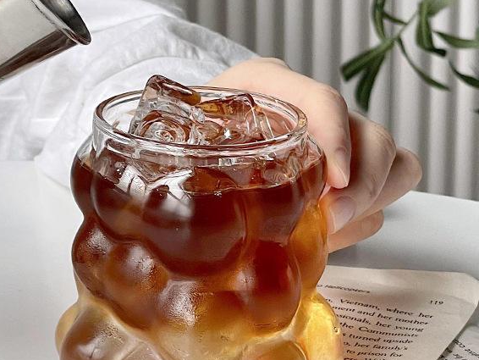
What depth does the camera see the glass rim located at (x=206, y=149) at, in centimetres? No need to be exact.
39 centimetres.
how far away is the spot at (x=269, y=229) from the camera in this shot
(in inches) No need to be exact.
16 inches.
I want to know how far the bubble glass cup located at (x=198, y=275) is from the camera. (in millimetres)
397 millimetres.
